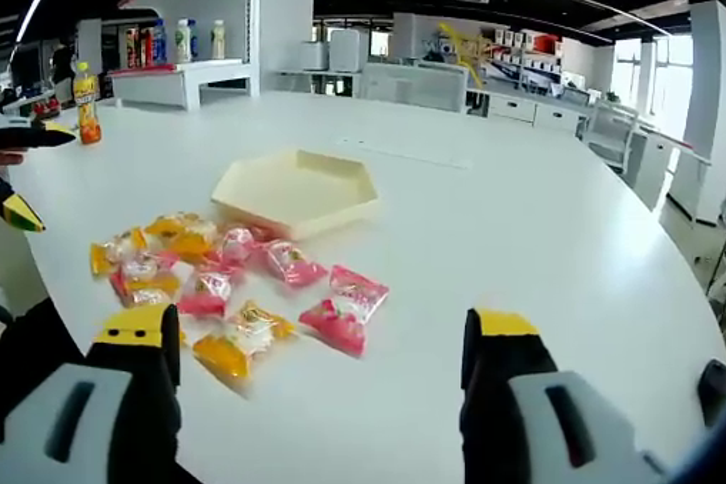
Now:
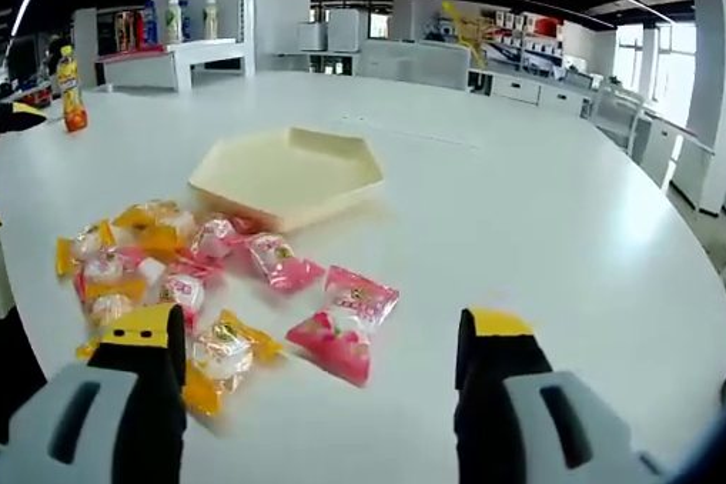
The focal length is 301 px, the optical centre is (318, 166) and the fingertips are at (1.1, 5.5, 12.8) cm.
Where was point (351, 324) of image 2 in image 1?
[350, 308]
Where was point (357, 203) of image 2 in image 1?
[357, 217]
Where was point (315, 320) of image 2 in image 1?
[322, 306]
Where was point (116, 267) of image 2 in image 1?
[151, 267]
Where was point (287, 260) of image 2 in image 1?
[298, 261]
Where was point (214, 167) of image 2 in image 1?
[233, 185]
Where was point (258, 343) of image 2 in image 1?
[277, 324]
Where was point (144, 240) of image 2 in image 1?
[174, 245]
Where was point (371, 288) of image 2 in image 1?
[366, 284]
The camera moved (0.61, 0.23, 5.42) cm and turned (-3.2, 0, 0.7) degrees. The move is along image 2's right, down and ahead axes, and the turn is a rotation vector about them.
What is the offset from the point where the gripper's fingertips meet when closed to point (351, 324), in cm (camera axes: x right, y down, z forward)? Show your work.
In image 1: (350, 308)
Lens distortion: too large to triangulate
Estimated depth ~ 15.6 cm
Right of the camera ~ 1.9 cm
Down from the camera ~ 9.1 cm
Offset = (right, down, depth) - fingertips = (1.9, 9.1, 15.6) - (1.1, 5.5, 12.8) = (0.8, 3.6, 2.8) cm
Would the fingertips close on that exact spot? no
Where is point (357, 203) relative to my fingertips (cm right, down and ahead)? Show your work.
In image 1: (357, 217)
Lens distortion: small
Without the rotation = (357, 217) rotated by (3.2, 0, -0.7) degrees = (357, 199)
Parallax in y = 199 - 203 = -4 px, too small to triangulate
Estimated depth ~ 28.3 cm
Right of the camera = (x - centre x) * depth / focal length = (357 - 318) * 28.3 / 301 = 3.7 cm
Down from the camera = (y - centre y) * depth / focal length = (203 - 166) * 28.3 / 301 = 3.5 cm
Offset = (right, down, depth) - fingertips = (3.7, 3.5, 28.3) - (1.1, 5.5, 12.8) = (2.6, -2.0, 15.5) cm
Would the fingertips close on that exact spot? no
